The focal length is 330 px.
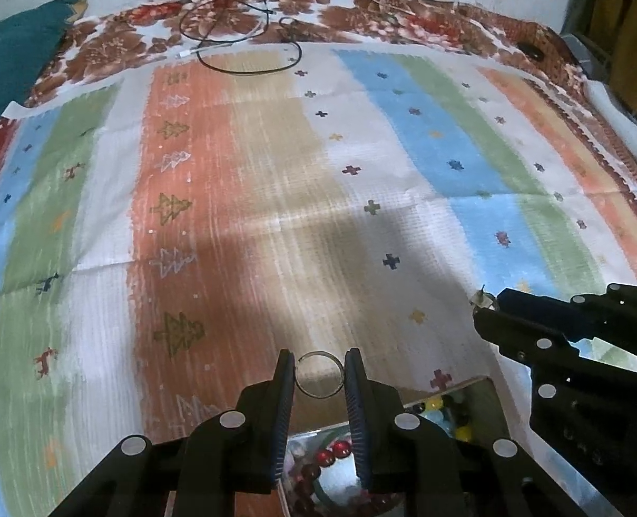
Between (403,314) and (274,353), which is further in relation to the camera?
(403,314)

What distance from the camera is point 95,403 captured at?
0.619 ft

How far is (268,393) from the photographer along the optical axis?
3.41 inches

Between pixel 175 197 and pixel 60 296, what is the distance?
0.152m

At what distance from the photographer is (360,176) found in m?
0.337

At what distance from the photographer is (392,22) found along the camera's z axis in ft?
2.059

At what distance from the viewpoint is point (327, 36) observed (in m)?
0.558

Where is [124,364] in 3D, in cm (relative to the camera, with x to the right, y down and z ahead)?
(-15.1, 8.0, 21.0)

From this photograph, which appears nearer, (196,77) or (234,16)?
(196,77)

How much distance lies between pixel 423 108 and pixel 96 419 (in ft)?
1.795

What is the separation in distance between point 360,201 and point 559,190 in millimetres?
344

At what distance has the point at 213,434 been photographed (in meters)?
0.065

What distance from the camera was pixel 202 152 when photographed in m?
0.339

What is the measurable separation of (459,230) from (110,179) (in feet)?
1.267

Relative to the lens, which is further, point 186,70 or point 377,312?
point 186,70

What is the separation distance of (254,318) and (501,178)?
13.90 inches

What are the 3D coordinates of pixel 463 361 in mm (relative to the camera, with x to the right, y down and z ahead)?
(123, 85, 244)

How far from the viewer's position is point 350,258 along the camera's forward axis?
0.286 m

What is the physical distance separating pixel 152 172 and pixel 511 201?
42.7cm

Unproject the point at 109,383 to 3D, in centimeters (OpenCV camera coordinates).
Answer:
(-16.3, 9.4, 20.0)

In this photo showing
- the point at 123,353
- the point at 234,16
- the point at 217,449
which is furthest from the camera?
the point at 234,16

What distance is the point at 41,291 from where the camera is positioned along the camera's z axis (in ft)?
0.753

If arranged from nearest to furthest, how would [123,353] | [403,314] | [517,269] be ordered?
1. [123,353]
2. [403,314]
3. [517,269]
